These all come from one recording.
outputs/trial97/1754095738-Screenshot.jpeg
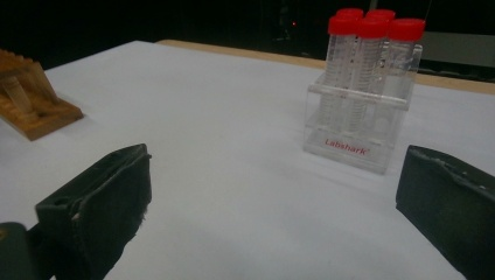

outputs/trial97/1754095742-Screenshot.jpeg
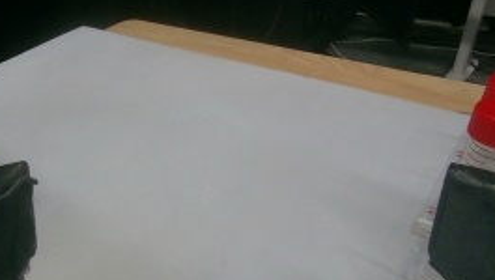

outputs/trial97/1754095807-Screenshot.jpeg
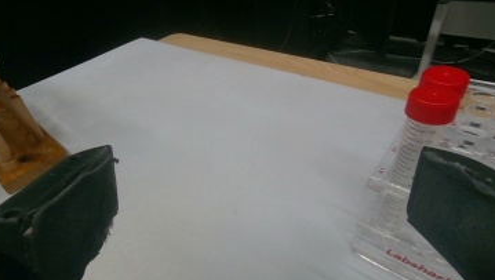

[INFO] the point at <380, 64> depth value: 179.5 centimetres
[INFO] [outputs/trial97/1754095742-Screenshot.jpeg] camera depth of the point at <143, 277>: 24.7 centimetres
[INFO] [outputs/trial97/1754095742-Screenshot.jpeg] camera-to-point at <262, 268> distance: 25.2 centimetres
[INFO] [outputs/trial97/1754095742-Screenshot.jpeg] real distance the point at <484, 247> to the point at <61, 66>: 54.1 centimetres
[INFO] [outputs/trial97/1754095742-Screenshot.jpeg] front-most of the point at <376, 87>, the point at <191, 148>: The point at <191, 148>
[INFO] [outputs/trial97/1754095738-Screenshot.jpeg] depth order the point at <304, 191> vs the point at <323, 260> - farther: The point at <304, 191>
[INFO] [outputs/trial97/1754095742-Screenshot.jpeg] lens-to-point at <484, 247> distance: 8.0 centimetres
